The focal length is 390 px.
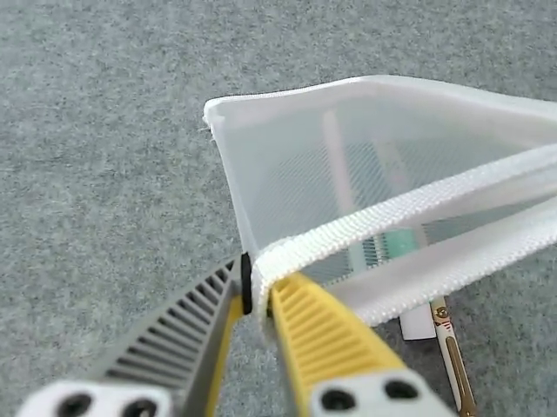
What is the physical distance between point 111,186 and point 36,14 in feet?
0.626

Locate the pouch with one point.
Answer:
(348, 155)

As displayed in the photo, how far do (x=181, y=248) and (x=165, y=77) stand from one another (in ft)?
0.455

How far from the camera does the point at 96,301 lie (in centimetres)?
24.9

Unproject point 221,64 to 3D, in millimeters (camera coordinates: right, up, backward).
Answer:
(-44, 117, -314)

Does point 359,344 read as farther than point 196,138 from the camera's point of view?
No

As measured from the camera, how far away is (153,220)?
0.877 feet

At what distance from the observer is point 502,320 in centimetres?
25.8

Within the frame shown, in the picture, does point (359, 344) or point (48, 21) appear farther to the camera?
point (48, 21)

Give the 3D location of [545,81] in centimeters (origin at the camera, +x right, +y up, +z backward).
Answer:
(22.0, 10.7, -32.3)

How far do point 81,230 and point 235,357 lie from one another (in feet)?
0.435

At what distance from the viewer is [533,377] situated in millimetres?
245

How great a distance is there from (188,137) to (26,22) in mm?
191

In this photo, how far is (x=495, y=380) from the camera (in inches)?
9.66

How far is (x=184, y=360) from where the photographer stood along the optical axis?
8.5 cm

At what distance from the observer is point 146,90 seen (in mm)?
303

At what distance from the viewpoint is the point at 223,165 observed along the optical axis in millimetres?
283
